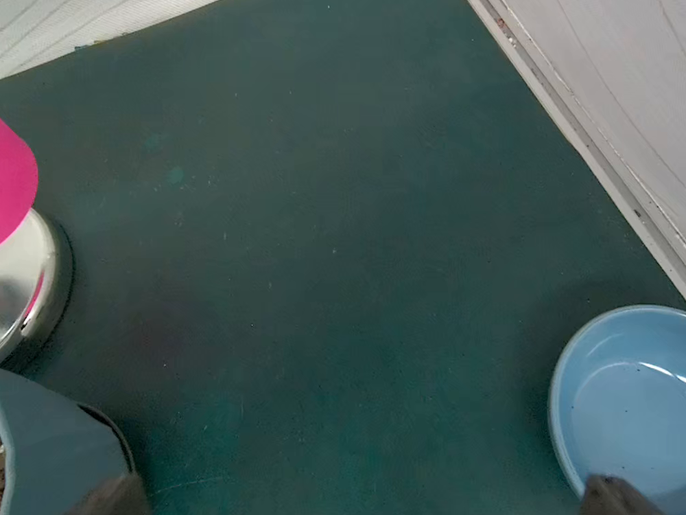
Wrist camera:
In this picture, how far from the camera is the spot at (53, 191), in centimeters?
It's roughly 38.8 cm from the lens.
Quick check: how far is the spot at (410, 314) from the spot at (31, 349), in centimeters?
About 26.7 cm.
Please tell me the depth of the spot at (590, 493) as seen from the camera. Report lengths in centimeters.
About 9.3 cm.
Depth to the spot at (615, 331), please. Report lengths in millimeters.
It's about 274 mm away.
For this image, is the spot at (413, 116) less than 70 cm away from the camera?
Yes
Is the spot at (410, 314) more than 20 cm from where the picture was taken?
Yes
